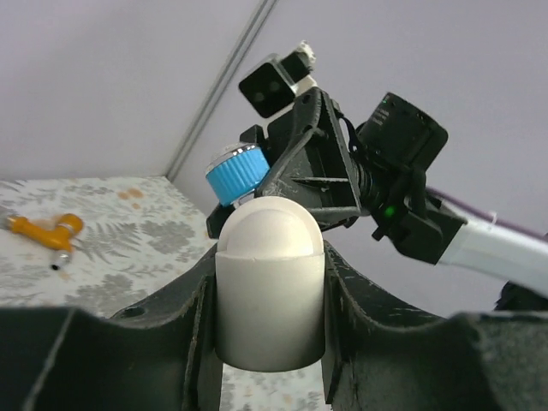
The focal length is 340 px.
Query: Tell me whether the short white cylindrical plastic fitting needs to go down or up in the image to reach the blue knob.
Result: up
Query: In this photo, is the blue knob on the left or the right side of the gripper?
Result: left
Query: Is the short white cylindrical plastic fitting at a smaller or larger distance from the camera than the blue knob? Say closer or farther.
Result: closer
